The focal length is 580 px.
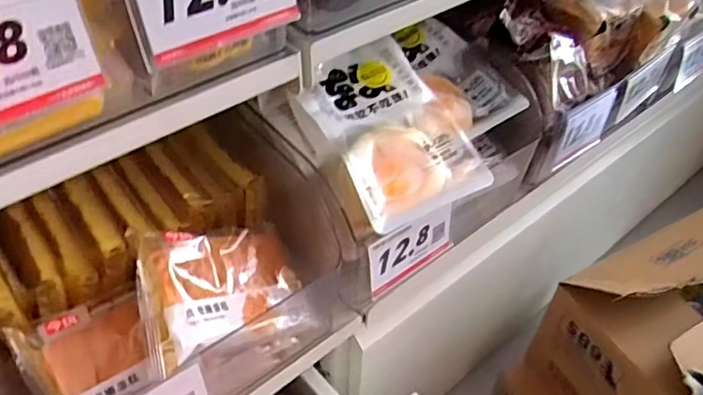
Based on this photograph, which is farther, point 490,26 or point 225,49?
point 490,26

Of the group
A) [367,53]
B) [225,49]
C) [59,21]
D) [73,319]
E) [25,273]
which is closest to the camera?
[59,21]

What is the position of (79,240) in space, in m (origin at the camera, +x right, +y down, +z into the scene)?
(-0.222, 0.036, 0.476)

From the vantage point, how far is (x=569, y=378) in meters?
0.78

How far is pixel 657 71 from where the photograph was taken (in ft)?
2.23

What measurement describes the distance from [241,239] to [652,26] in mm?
479

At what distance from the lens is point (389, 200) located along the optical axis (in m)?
0.46

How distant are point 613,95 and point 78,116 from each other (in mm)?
529

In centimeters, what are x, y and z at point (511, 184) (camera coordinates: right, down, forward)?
(17.0, -1.4, 61.8)

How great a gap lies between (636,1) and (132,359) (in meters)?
0.57

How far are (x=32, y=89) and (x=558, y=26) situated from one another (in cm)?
49.3

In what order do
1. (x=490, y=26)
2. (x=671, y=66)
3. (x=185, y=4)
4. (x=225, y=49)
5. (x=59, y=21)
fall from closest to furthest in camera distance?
(x=59, y=21), (x=185, y=4), (x=225, y=49), (x=490, y=26), (x=671, y=66)

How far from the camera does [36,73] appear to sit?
28.0 centimetres

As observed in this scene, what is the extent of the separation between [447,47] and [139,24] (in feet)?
1.17

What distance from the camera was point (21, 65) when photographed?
0.28m

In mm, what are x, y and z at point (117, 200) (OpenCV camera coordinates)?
(-203, 3, 507)

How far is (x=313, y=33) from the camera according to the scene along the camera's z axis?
16.07 inches

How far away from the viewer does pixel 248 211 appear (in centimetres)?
51.6

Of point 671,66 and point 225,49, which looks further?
point 671,66

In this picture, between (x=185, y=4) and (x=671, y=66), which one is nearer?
(x=185, y=4)

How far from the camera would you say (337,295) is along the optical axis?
1.773 feet

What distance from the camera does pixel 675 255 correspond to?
0.75 meters

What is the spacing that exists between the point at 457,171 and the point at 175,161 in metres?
0.26
